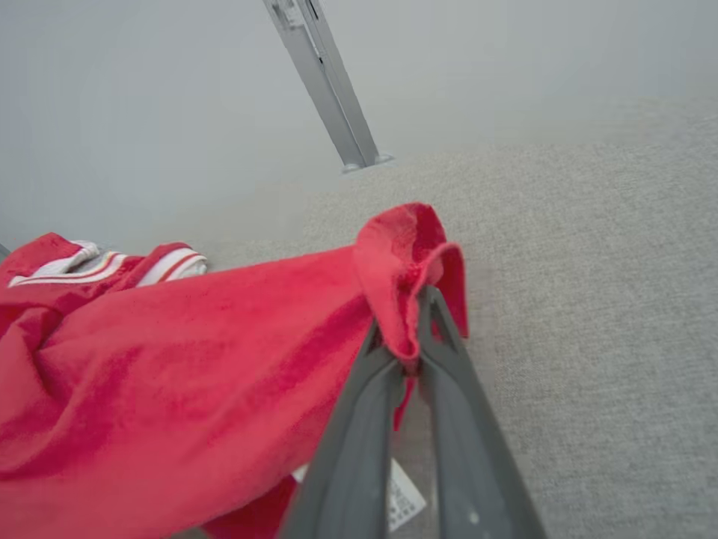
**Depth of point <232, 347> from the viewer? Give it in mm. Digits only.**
200

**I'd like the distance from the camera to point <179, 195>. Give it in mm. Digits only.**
822

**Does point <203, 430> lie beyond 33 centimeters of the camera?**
No.

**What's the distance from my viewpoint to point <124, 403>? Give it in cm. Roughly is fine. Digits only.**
20

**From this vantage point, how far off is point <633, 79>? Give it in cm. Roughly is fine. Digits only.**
52

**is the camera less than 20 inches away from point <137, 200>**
No.

